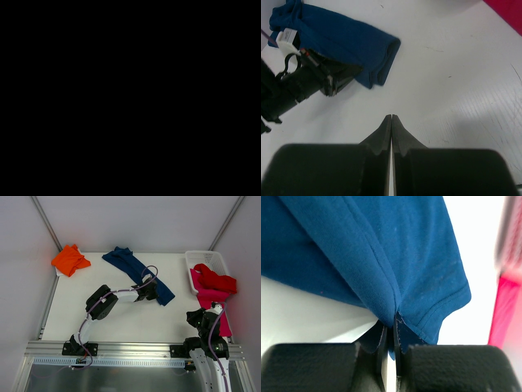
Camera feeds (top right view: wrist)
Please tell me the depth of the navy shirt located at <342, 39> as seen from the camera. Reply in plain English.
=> Somewhere near 16.9in.
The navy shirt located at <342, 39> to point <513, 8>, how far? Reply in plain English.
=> About 14.6in, straight-line.
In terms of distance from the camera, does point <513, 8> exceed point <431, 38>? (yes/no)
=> no
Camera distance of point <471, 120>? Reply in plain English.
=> 10.1in from the camera.
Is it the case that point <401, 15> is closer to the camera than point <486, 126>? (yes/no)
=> no
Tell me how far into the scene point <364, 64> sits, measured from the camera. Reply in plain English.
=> About 14.8in from the camera.
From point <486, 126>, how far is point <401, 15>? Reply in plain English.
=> Just about 11.0in.
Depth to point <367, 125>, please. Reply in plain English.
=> Roughly 14.2in.
